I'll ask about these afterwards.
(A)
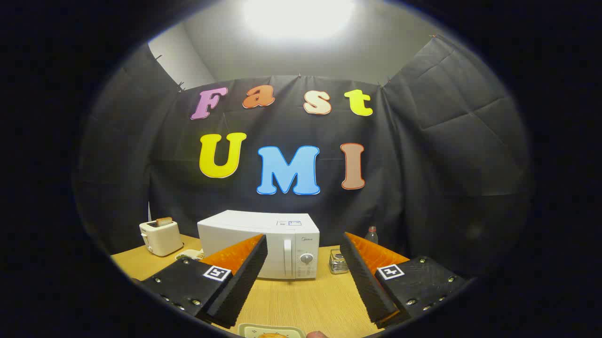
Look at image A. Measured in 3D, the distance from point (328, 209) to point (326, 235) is 18cm.
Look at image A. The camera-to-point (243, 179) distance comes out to 83cm.
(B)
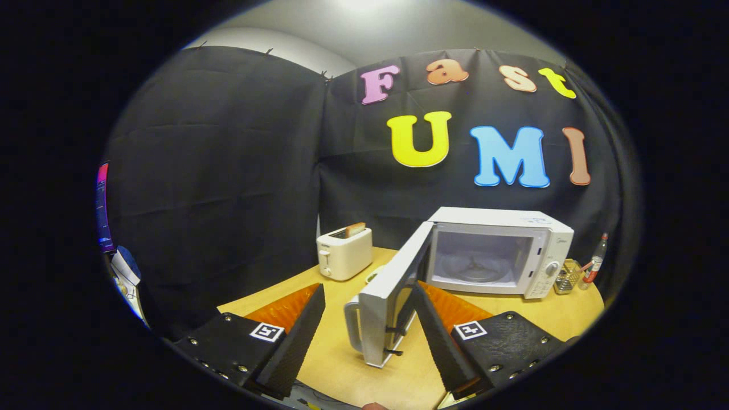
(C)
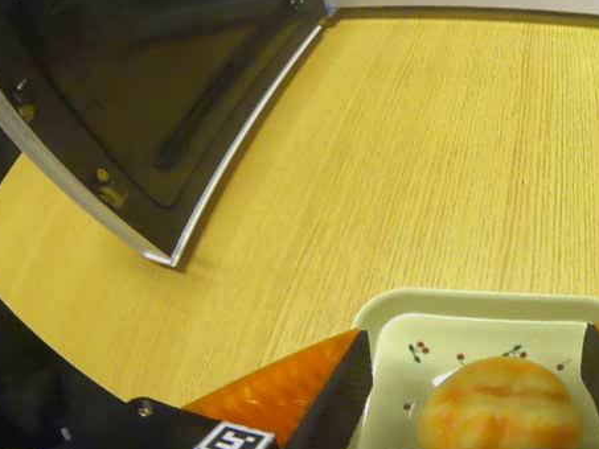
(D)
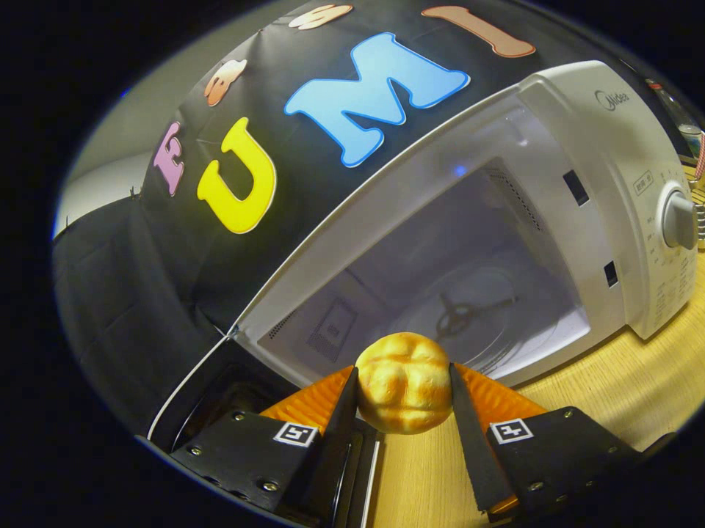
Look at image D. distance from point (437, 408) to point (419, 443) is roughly 16cm
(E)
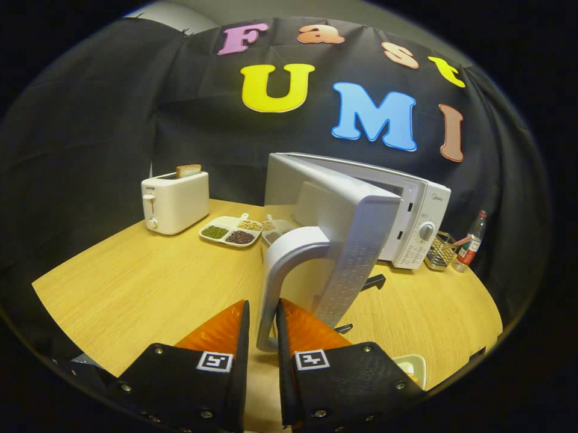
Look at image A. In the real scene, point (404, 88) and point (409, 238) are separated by 101cm, point to point.
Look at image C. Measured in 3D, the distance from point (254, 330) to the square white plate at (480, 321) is 14cm.
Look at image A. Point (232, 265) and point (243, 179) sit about 80cm from each other.
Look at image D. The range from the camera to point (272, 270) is 65cm.
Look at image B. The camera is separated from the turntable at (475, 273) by 48cm.
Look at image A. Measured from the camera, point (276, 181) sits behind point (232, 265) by 76cm.
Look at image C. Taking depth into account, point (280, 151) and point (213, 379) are 21cm apart.
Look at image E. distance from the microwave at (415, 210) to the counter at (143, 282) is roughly 58cm
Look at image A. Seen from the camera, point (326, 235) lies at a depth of 80cm.
